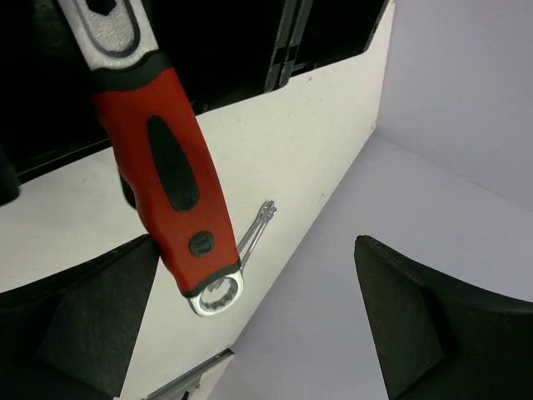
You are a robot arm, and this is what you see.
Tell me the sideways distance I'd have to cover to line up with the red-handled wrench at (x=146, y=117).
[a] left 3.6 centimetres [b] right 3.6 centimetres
a
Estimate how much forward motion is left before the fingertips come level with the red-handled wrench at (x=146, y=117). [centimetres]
1.2 centimetres
